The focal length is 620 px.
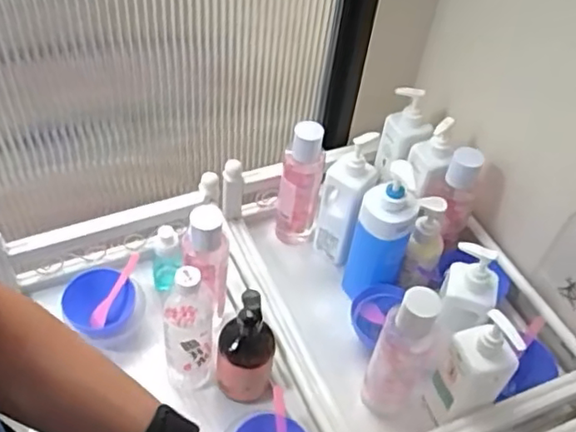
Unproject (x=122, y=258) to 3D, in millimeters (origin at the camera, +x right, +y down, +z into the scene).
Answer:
(-255, 66, 934)

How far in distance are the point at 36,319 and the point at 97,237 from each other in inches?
18.86

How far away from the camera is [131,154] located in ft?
5.313

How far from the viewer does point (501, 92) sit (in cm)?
90.1

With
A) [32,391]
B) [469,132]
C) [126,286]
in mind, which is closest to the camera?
[32,391]

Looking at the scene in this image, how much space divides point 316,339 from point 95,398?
0.504 m

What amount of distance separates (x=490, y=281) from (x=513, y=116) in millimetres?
287

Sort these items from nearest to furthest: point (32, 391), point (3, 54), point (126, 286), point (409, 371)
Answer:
point (32, 391) → point (409, 371) → point (126, 286) → point (3, 54)

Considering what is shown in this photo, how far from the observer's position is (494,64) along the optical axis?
0.876 meters

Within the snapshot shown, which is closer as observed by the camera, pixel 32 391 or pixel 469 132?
pixel 32 391

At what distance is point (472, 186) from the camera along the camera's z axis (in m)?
0.876

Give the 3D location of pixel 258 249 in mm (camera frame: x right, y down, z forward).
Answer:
(-48, 53, 983)

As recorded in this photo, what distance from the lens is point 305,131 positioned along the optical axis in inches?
33.81

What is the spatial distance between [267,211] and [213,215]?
29.1cm

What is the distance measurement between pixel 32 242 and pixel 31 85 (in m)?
1.072

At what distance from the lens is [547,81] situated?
0.849 m

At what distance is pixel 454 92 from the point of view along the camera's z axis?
3.122ft

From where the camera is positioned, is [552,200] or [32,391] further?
[552,200]

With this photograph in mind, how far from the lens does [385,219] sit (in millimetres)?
812

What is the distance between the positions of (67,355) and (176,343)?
1.008ft

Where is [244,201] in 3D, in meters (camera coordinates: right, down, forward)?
(-0.073, -0.025, 1.012)

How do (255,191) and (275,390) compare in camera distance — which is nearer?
(275,390)

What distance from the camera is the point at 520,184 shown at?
0.952 meters
